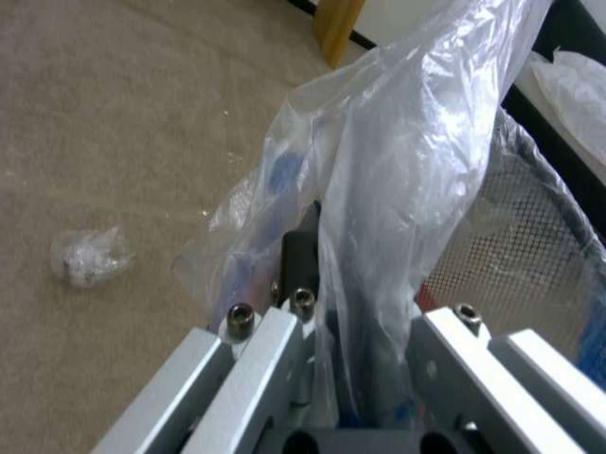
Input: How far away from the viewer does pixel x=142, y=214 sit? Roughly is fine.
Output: 593 mm.
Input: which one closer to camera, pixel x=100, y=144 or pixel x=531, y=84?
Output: Pixel x=100, y=144.
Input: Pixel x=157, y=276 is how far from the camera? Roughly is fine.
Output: 545 mm.
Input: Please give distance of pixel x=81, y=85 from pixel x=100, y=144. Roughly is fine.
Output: 148 mm.
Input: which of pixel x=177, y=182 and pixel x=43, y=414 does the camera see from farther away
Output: Pixel x=177, y=182.
